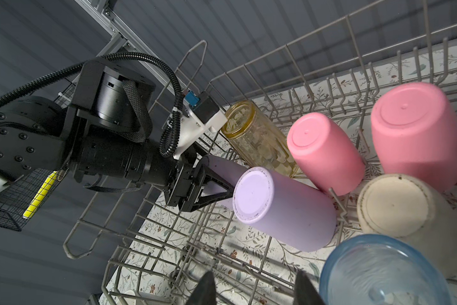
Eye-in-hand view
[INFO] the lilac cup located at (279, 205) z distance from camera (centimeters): 22.0
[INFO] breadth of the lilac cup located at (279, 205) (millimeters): 66
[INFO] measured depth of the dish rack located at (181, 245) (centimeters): 53.8
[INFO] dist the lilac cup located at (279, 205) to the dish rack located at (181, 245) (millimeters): 411
